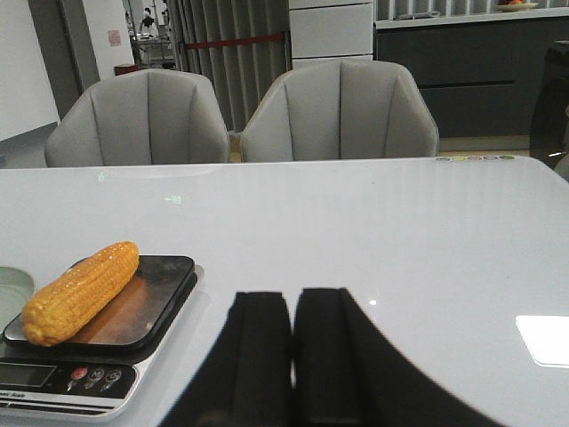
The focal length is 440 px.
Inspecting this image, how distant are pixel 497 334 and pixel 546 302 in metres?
0.08

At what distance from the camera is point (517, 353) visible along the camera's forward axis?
0.36 m

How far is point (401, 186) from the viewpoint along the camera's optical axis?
723 millimetres

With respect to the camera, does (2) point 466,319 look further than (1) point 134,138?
No

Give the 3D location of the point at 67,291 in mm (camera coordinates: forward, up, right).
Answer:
(362, -72, -176)

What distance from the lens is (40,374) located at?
35.0 cm

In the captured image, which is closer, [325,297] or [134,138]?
[325,297]

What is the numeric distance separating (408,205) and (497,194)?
13.7 cm

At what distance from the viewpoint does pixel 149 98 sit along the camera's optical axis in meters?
1.22

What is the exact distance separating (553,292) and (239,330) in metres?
0.44

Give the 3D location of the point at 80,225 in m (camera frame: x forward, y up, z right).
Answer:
(0.675, -0.034, -0.309)

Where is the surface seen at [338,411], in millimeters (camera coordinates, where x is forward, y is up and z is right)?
(78, -37, 10)

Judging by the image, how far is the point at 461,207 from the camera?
2.069 feet

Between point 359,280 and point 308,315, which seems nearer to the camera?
point 308,315

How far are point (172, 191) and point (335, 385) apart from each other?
73.1 cm

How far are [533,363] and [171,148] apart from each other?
3.381 feet

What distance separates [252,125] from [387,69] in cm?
36.5

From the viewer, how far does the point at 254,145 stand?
1103 millimetres

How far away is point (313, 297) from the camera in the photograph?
4.43 inches

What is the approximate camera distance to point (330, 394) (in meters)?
0.08

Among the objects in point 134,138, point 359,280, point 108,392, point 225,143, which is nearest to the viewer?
point 108,392

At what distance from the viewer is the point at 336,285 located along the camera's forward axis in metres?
0.47

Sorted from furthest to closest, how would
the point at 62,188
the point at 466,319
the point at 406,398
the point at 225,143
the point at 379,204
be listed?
1. the point at 225,143
2. the point at 62,188
3. the point at 379,204
4. the point at 466,319
5. the point at 406,398
